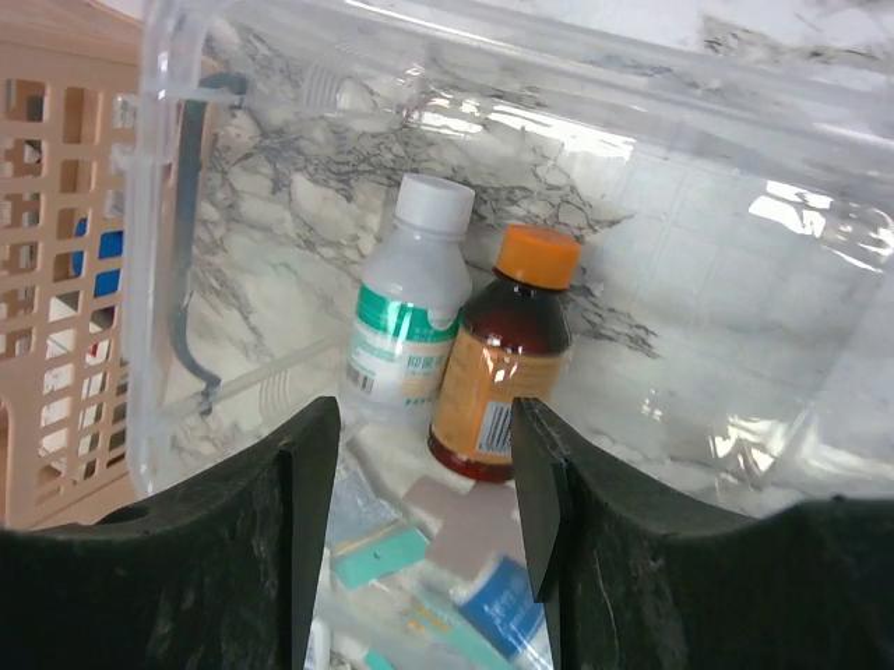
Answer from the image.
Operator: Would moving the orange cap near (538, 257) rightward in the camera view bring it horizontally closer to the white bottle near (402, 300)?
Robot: No
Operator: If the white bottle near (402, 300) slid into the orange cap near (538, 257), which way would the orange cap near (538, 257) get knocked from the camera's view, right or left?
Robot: Right
